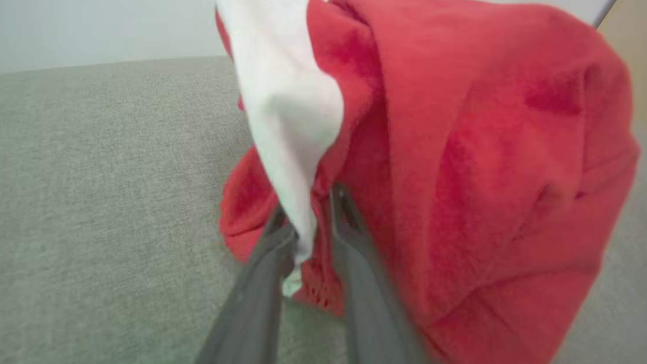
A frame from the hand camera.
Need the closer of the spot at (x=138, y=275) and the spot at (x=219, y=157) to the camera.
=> The nearer one is the spot at (x=138, y=275).
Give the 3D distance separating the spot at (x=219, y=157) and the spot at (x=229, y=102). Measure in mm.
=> ~66 mm
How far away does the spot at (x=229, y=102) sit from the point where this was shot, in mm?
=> Approximately 206 mm.
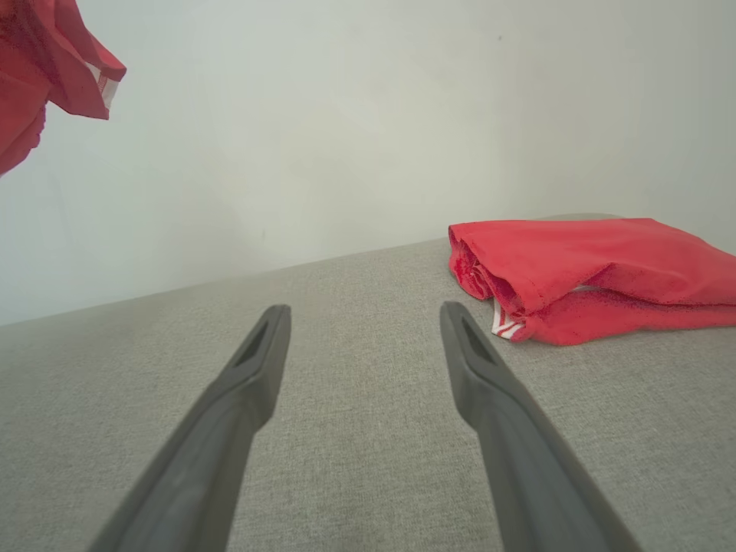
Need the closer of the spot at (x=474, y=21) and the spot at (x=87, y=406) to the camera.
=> The nearer one is the spot at (x=87, y=406).
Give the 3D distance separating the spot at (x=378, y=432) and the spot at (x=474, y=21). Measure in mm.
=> ~514 mm
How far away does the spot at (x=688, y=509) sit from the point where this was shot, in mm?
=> Approximately 144 mm.
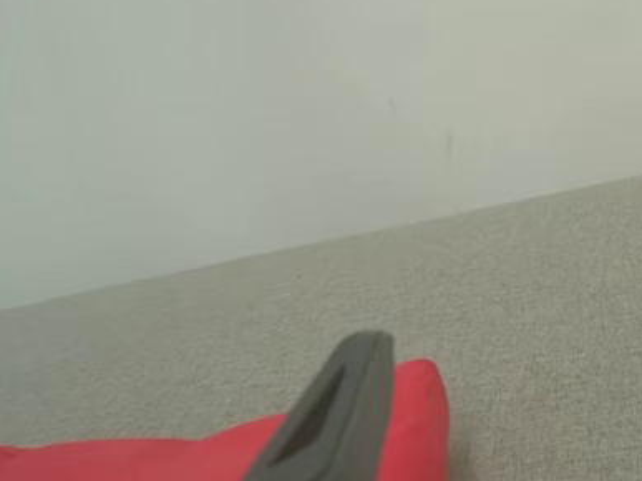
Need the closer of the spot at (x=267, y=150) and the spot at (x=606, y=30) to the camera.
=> The nearer one is the spot at (x=606, y=30).
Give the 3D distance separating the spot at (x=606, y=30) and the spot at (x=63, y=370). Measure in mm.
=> ~402 mm
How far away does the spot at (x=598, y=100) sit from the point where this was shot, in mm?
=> Approximately 582 mm.
